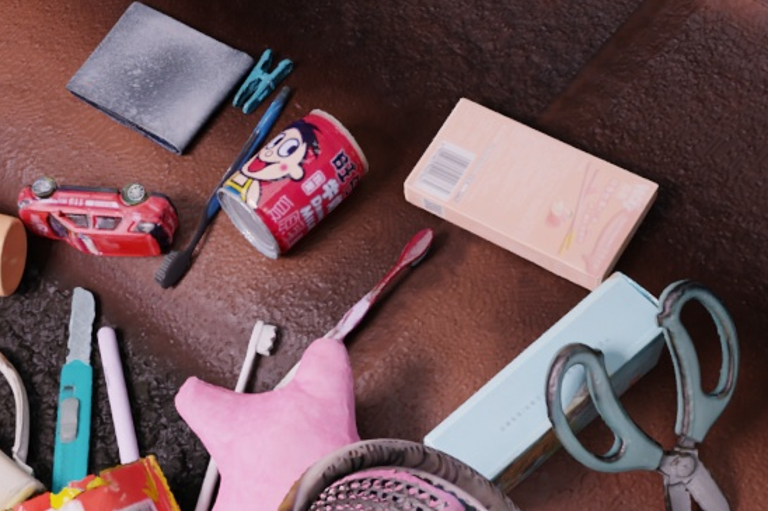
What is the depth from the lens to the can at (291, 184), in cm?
92.6
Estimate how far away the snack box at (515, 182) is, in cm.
91.3
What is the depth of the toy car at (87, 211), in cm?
95.3
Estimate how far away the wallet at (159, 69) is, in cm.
100.6
